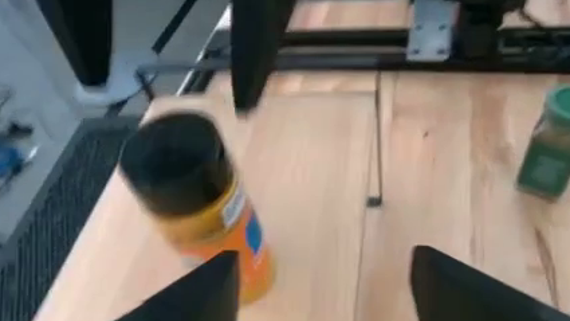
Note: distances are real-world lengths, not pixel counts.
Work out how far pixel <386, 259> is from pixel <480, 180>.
About 0.136 m.
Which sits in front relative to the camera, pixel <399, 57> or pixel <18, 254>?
Pixel <399, 57>.
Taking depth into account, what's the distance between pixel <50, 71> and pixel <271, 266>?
About 2.311 m.
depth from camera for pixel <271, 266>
About 0.251 m.
